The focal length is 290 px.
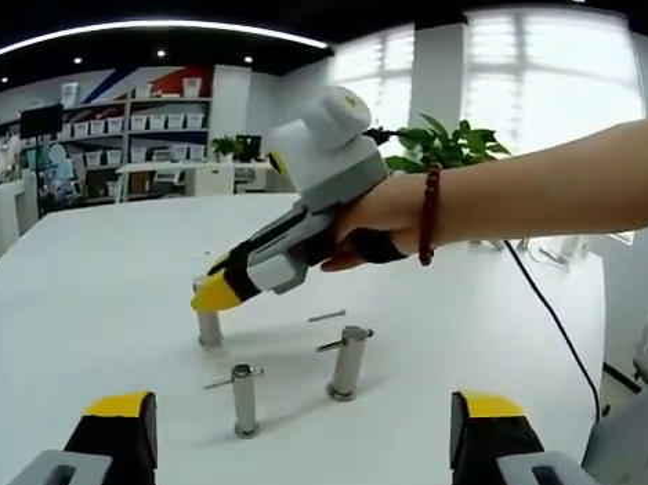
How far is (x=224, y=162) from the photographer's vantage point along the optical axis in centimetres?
326.8

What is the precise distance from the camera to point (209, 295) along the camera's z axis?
21.2 centimetres

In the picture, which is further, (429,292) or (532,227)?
(429,292)

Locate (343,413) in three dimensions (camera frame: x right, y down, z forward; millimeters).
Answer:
(18, 135, 204)

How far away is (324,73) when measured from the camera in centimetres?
425.2

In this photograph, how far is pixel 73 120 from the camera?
3.324 meters

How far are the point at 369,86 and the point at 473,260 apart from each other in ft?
11.510

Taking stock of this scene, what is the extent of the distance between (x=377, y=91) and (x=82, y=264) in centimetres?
373.5

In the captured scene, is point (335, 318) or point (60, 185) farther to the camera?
point (60, 185)

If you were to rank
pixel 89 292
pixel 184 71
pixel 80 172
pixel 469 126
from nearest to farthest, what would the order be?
pixel 89 292
pixel 469 126
pixel 80 172
pixel 184 71

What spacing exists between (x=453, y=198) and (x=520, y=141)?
251.6 cm

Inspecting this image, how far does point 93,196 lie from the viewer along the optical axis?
12.446ft

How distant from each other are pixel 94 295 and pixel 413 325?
1.400ft

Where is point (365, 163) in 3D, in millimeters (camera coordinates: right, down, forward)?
(28, -52, 188)

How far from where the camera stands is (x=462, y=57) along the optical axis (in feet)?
7.211

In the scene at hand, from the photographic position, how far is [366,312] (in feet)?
1.194

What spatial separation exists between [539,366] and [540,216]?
0.243 meters

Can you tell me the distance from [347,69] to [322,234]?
442.4 centimetres

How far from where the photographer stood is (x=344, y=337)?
20.5cm

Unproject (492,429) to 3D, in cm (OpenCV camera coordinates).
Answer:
(5.7, 5.8, 6.9)

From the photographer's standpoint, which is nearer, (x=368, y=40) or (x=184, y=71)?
(x=368, y=40)

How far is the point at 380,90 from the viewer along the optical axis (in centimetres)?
330.9

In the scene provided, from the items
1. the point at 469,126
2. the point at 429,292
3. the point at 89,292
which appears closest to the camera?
the point at 89,292
